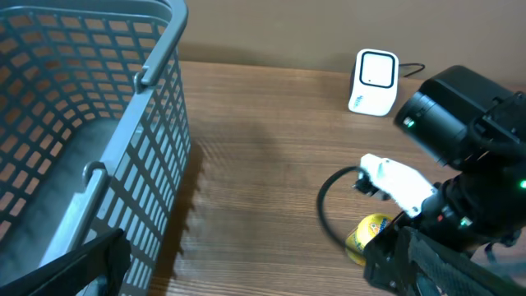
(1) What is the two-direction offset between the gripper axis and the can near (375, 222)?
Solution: Aligning the claw with the can near (375, 222) in the gripper's frame takes 15cm right and 18cm down.
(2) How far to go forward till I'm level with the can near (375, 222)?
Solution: The gripper's remaining advance to be level with the can near (375, 222) is 21cm.
